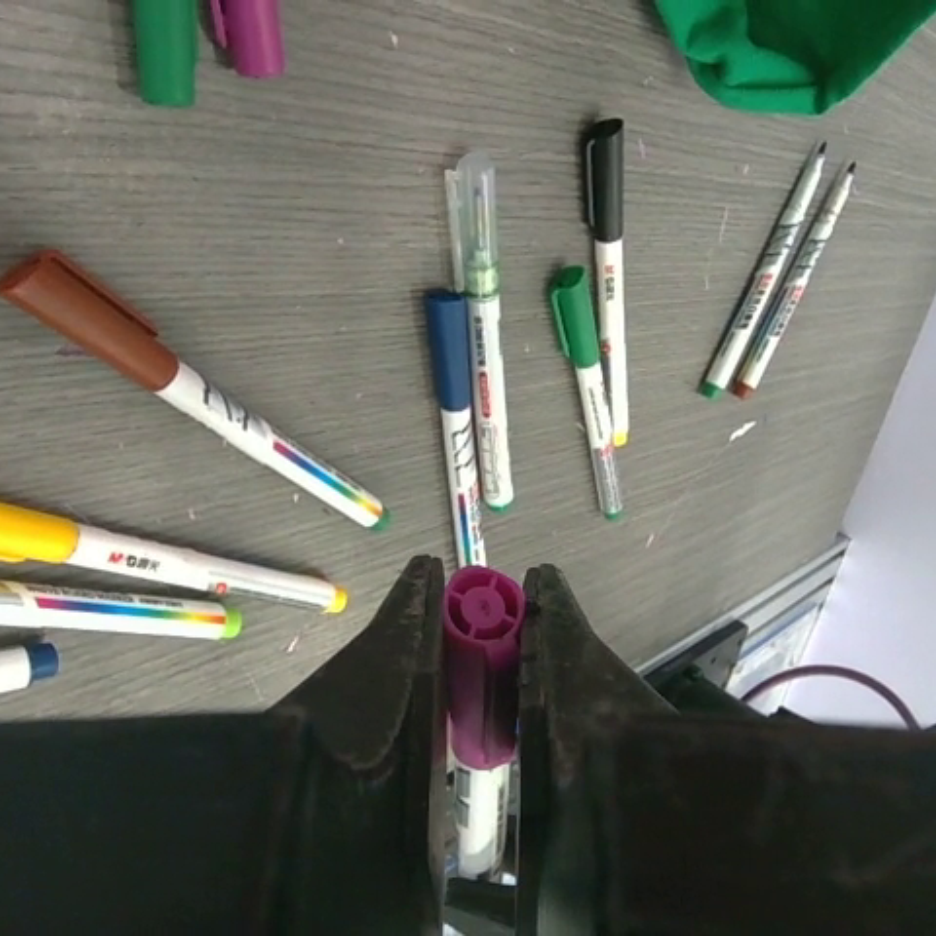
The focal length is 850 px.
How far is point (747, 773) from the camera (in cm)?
3.3
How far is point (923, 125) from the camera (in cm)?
49.8
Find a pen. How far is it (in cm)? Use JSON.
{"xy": [51, 287], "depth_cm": 17.0}
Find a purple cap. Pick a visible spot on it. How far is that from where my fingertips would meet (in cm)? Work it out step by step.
Where the fingertips would meet: at (477, 574), depth ≈ 14.9 cm
Purple cap: at (240, 43), depth ≈ 18.0 cm
Ahead = object depth − fingertip depth = 18.0 − 14.9 = 3.1 cm
Right of the fingertips ≈ -5.1 cm
Down from the fingertips ≈ -11.0 cm
Straight-line distance = √(ahead² + right² + down²) = √(3.1² + (-5.1)² + (-11.0)²) = 12.5 cm
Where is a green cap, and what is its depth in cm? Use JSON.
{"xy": [568, 291], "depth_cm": 29.8}
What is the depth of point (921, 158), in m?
0.516
